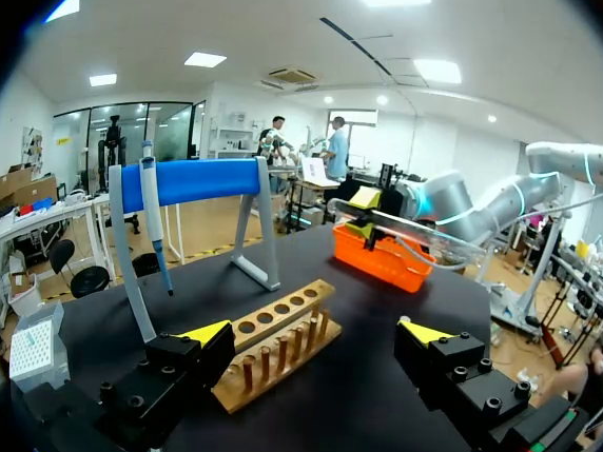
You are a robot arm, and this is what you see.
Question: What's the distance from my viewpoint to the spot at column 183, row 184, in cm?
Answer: ~32.1 cm

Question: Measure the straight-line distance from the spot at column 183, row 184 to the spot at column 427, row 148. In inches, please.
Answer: ~209.8 in

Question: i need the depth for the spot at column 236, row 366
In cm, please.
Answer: ~26.0 cm

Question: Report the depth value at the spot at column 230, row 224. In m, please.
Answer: ~2.971 m

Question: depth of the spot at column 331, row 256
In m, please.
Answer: ~0.659 m

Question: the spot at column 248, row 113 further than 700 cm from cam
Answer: no

